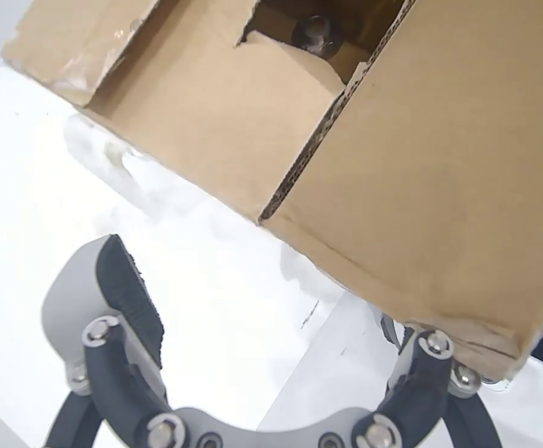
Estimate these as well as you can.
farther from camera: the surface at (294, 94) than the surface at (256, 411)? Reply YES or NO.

NO

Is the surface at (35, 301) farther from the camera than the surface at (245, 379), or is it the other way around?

the surface at (35, 301)

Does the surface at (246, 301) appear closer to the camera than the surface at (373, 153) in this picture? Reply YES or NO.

NO

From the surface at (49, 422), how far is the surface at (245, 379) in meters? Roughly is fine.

around 0.27 meters

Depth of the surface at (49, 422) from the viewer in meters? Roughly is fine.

around 0.34 meters

